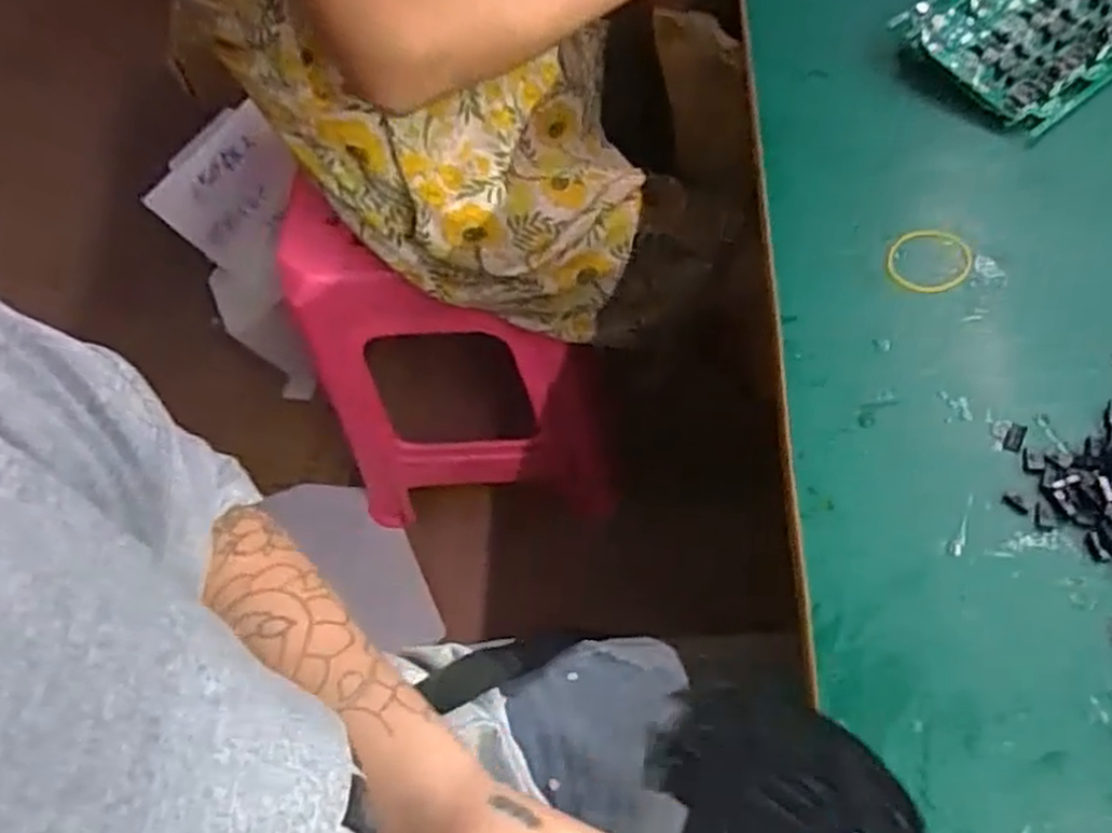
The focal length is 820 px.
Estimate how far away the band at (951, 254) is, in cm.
46.8
